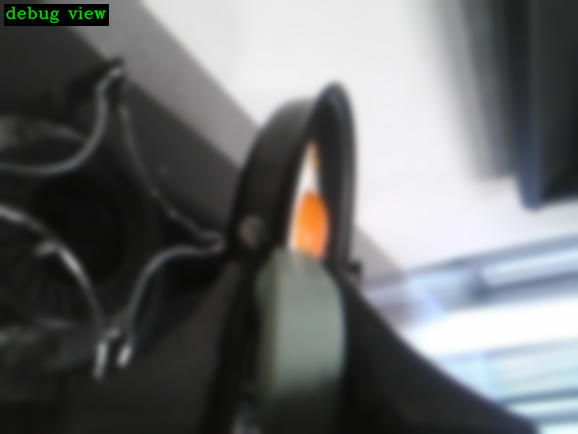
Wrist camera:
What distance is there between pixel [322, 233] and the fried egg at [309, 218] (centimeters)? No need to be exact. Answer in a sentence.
A string stretched from pixel [322, 233] to the fried egg at [309, 218] would measure 2 cm.
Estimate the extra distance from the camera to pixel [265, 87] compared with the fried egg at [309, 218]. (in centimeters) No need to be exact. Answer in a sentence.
The difference in camera distance, pixel [265, 87] minus the fried egg at [309, 218], is 30 cm.
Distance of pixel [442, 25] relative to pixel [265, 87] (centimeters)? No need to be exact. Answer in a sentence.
Measured point to point, pixel [265, 87] and pixel [442, 25] are 21 cm apart.
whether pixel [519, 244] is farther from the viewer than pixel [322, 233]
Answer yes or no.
Yes
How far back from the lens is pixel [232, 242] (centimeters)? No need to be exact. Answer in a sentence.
The z-distance from the camera to pixel [232, 242] is 16 cm.
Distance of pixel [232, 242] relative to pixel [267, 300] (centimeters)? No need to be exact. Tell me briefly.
Straight-line distance, pixel [267, 300] to pixel [232, 242]: 6 cm.
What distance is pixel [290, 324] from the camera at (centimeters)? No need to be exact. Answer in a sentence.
Pixel [290, 324] sits 9 cm from the camera.
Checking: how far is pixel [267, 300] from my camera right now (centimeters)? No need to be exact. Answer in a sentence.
From the look of it, pixel [267, 300] is 10 cm from the camera.
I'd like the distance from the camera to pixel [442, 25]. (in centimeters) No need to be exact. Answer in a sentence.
The distance from the camera to pixel [442, 25] is 48 cm.
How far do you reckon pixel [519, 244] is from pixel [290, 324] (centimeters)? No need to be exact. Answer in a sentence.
A string stretched from pixel [519, 244] to pixel [290, 324] would measure 113 cm.
